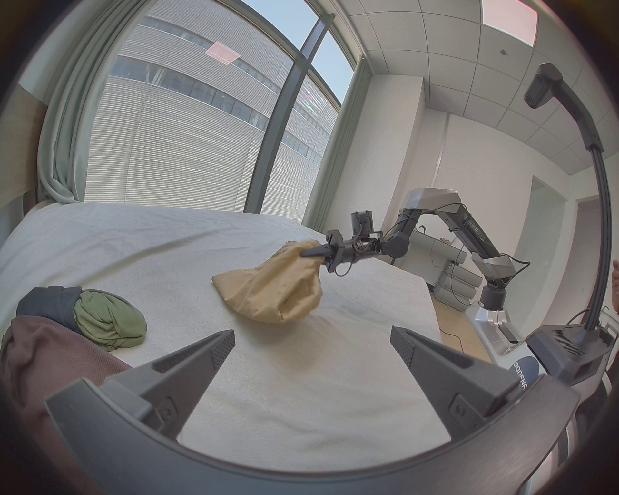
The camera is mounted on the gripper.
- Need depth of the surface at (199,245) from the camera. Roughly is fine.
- 508 millimetres.
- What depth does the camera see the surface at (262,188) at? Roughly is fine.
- 1430 millimetres.
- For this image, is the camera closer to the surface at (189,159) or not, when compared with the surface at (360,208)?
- Yes.
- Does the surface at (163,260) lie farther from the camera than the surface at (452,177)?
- No.
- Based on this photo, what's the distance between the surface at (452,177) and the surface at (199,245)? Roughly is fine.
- 3285 millimetres.
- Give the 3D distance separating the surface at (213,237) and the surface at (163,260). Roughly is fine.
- 265 millimetres.
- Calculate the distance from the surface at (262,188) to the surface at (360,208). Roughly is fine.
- 1274 millimetres.
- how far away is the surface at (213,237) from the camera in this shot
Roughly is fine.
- 609 millimetres.
